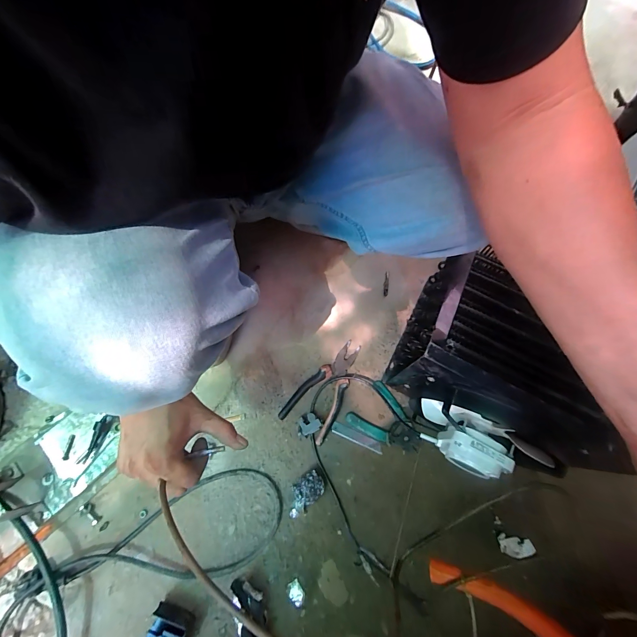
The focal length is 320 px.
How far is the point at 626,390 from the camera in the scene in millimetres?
215

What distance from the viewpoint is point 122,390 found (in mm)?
199

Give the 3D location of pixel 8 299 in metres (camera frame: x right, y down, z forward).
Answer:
(-0.179, -0.011, 0.183)

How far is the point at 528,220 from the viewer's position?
0.783ft

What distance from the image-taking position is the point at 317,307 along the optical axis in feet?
2.113

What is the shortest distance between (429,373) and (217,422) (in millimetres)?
276

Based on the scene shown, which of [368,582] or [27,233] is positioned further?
[368,582]

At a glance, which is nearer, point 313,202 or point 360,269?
point 313,202

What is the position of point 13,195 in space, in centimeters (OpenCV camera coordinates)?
(-15.1, -6.1, 15.8)

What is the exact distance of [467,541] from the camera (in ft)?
1.674

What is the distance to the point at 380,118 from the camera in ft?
1.087

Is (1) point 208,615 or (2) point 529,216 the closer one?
(2) point 529,216

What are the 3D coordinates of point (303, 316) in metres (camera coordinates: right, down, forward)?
(-0.030, -0.004, 0.636)

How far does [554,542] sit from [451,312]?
1.384 feet

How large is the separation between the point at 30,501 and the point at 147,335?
547 millimetres

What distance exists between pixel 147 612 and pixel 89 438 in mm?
277

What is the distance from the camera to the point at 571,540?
0.502m

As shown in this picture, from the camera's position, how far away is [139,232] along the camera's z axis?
20.7 centimetres

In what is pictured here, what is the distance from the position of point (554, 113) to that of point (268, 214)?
35.4 centimetres

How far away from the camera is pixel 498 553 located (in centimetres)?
50.5

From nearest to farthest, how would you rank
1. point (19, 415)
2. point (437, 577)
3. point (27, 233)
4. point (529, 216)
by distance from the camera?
point (27, 233) < point (529, 216) < point (437, 577) < point (19, 415)

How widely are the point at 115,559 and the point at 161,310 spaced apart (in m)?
0.526

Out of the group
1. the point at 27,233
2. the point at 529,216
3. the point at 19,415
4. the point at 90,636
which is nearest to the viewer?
the point at 27,233
